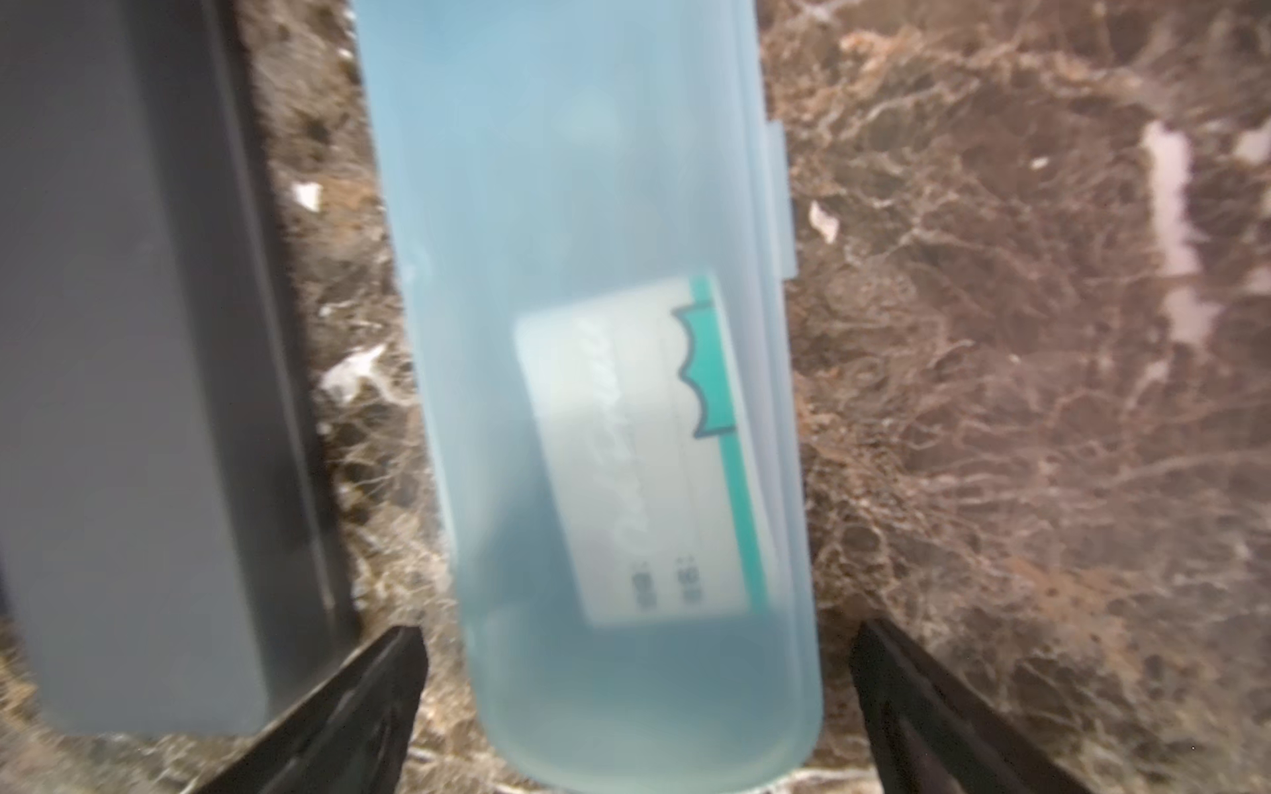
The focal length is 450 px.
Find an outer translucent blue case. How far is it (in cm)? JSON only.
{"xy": [580, 147], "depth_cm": 9.8}
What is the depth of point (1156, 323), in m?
0.09
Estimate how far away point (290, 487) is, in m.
0.10
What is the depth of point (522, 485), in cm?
10.6
